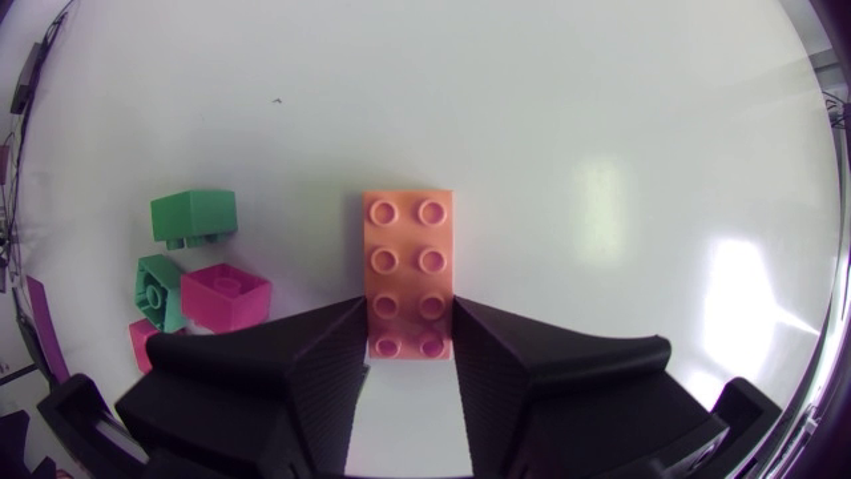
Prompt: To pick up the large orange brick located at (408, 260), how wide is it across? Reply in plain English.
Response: The large orange brick located at (408, 260) is approximately 32 millimeters in width.

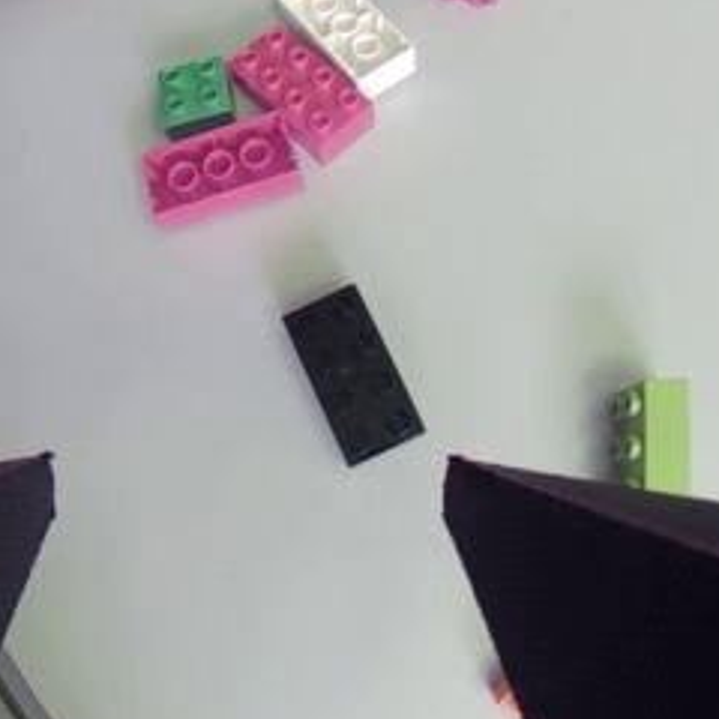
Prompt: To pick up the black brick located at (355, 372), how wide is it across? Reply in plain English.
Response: The black brick located at (355, 372) is approximately 32 millimeters in width.

